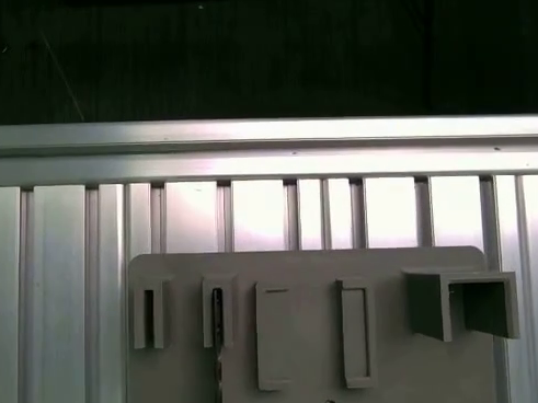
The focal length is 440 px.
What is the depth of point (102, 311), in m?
0.252
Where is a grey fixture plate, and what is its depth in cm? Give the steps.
Location: (321, 325)
Edge pixels: (129, 375), (493, 365)
Apparent span = √((493 - 129)² + (375 - 365)²) = 364 px
Real span ≈ 20.9 cm
Distance from the camera = focal length × real span / apparent span = 440 × 20.9 / 364 = 25.3 cm
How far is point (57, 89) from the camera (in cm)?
103.0
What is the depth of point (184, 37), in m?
1.043
